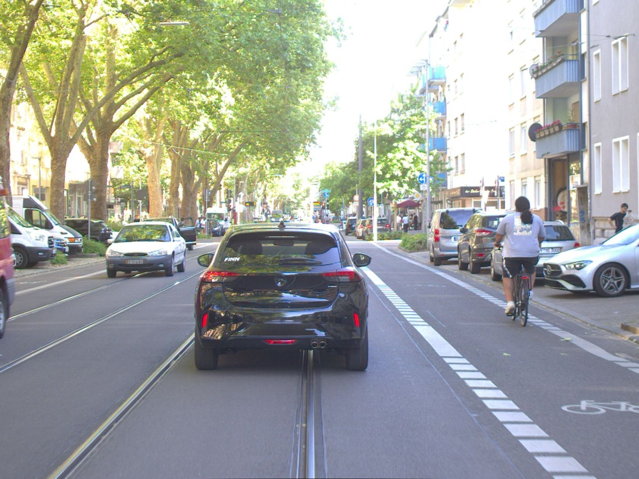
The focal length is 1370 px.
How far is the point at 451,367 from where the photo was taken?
1420 cm

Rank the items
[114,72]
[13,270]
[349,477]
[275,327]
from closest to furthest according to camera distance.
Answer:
[349,477] < [275,327] < [13,270] < [114,72]

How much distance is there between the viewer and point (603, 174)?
5064 centimetres

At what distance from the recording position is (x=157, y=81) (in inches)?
2790

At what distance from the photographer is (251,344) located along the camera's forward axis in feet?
41.0

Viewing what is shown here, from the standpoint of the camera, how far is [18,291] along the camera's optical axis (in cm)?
1750

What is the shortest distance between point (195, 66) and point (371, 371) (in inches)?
2287

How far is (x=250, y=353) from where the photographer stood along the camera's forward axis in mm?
13038

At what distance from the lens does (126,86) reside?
70.3 m

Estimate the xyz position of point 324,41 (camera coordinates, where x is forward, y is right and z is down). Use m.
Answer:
(60.77, 0.20, -8.74)

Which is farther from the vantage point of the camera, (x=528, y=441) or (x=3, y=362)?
(x=3, y=362)

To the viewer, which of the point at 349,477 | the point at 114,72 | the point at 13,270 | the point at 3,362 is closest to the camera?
the point at 349,477

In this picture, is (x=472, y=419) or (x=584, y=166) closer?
(x=472, y=419)

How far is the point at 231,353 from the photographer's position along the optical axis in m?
12.9

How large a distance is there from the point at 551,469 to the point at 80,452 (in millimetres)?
3006

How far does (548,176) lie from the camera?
213 ft

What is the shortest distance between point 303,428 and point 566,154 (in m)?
49.6

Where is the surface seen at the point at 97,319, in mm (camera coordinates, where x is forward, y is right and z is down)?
(19974, -3238, 1168)

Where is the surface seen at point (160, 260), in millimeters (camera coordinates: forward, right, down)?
(34519, -4019, 523)

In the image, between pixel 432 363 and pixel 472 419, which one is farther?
pixel 432 363

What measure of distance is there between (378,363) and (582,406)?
10.2 feet

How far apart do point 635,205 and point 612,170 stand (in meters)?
4.25

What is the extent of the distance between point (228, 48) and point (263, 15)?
7.65 feet
